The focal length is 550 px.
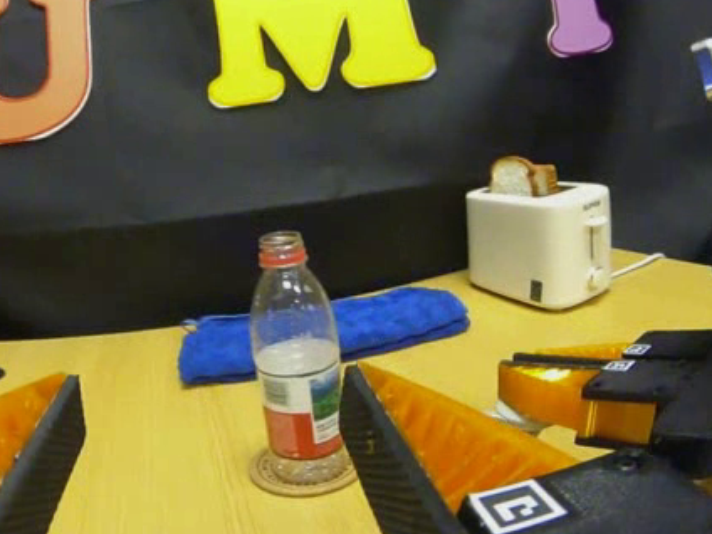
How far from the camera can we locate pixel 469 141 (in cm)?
77.9

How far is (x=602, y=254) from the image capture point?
25.43 inches

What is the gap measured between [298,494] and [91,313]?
49.5 cm

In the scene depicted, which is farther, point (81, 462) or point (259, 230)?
point (259, 230)

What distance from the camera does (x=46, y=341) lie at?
2.120 feet

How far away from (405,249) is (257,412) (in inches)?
16.17

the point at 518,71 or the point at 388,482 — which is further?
the point at 518,71

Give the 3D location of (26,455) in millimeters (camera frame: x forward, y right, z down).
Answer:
(97, -68, 52)

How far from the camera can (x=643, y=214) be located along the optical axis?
823 millimetres

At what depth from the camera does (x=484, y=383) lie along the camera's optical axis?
1.689 ft

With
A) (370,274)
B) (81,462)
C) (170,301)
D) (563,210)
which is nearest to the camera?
(81,462)

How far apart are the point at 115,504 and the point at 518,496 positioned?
0.350 metres

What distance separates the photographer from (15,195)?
0.625 meters

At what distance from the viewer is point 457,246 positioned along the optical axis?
84.6 cm

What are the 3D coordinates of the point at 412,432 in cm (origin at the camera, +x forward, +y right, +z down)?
(12.5, 1.5, 4.6)

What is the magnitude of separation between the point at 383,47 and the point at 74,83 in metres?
0.450

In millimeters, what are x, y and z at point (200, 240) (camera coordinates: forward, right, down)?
(715, -212, -38)

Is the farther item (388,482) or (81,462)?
(81,462)

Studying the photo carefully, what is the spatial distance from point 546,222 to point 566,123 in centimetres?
29.1

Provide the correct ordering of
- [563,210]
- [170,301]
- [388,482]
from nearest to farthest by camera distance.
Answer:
1. [388,482]
2. [563,210]
3. [170,301]

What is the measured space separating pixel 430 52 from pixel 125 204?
0.508 meters

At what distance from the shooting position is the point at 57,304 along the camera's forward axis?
0.683 meters

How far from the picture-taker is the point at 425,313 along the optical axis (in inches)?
24.90
